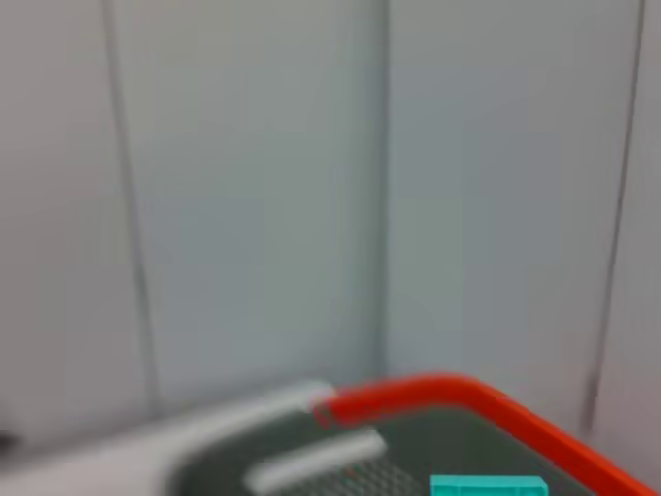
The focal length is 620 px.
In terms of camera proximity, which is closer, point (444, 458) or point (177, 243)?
point (444, 458)

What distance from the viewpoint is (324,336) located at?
874mm

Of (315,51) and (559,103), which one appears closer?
(559,103)

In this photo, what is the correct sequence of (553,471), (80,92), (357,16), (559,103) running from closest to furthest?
1. (553,471)
2. (559,103)
3. (80,92)
4. (357,16)

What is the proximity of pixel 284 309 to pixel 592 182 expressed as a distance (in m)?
0.440

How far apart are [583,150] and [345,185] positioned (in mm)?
343

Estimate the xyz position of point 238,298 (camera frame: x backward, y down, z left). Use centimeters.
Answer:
(-80.1, 6.0, 12.6)

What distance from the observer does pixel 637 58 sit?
509mm

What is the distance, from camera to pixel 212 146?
0.727 m

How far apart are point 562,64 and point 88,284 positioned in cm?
54.0

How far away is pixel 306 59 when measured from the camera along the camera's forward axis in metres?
0.745

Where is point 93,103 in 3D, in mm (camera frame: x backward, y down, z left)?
(-660, -154, 254)

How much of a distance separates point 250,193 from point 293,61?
16.5cm

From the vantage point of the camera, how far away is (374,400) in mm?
520

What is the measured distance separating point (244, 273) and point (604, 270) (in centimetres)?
43.1

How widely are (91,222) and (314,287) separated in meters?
0.295

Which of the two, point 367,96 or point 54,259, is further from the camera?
point 367,96

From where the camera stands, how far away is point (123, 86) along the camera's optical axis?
66.9cm

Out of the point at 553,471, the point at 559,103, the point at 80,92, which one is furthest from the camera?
the point at 80,92

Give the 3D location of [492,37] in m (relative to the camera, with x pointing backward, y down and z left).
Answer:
(-0.611, -0.207, -0.151)

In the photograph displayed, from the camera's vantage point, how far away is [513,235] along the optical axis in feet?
2.014

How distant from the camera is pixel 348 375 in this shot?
0.913 meters

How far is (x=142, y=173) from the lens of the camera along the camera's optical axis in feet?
2.302
